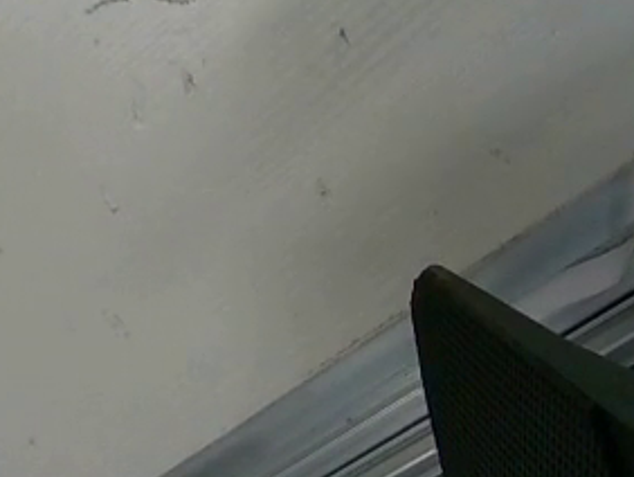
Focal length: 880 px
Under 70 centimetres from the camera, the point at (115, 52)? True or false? true
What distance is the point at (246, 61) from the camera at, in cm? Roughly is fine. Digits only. 27
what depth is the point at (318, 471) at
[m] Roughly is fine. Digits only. 0.32
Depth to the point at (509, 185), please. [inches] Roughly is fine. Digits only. 11
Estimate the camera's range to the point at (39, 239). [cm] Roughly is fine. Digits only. 30
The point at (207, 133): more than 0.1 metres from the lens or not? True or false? true
